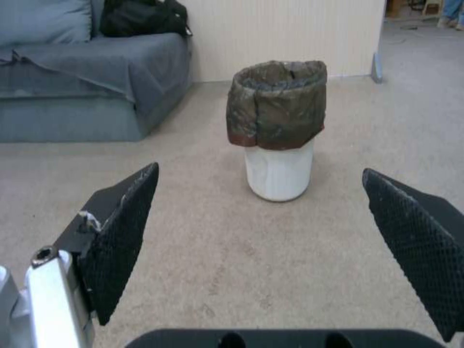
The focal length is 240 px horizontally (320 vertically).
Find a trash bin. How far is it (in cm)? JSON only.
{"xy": [276, 103], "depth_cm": 54.7}
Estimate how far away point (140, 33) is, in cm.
134.8
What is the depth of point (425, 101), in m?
1.117
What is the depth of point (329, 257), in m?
0.516
